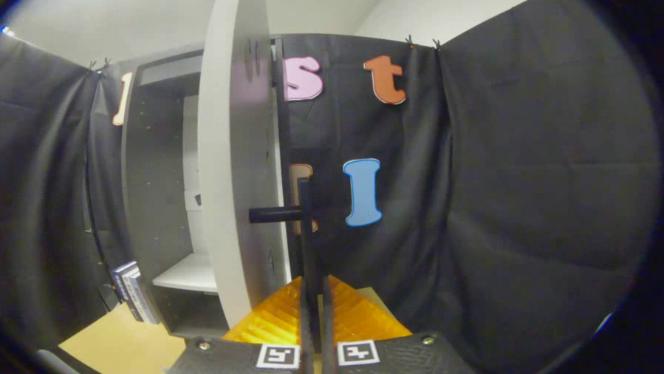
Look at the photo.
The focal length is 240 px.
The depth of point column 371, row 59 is 96 centimeters.
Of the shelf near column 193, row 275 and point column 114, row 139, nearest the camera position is the shelf near column 193, row 275.
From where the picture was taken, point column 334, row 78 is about 95 centimeters away.
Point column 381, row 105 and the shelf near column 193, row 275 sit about 101 centimeters from each other.
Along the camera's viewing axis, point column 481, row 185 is 93 centimeters out.
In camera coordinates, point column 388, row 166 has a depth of 103 centimeters.
